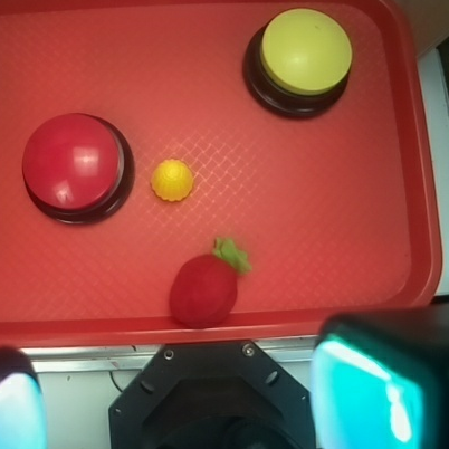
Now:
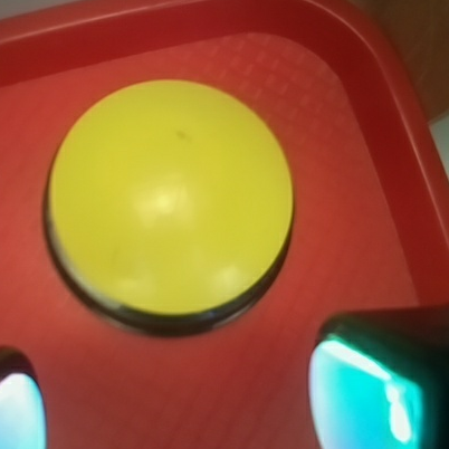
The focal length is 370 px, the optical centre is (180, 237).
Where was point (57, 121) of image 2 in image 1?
[254, 22]
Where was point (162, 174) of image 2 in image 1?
[306, 38]
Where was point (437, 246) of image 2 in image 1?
[409, 106]
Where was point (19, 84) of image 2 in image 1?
[240, 3]
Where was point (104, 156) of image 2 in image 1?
[287, 28]
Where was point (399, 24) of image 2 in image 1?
[411, 11]
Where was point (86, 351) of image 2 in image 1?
[249, 115]
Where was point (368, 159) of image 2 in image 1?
[387, 69]
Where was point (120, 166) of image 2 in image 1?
[292, 32]
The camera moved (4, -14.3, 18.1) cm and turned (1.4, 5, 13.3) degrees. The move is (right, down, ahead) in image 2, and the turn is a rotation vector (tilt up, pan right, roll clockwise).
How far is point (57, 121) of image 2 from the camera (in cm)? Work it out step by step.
Same point in image 1: (254, 22)
Lens distortion: too large to triangulate
Depth by eye ≈ 14.0 cm
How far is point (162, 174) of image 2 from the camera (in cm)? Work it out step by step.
Same point in image 1: (306, 38)
Lens distortion: too large to triangulate
Depth by eye ≈ 10.1 cm
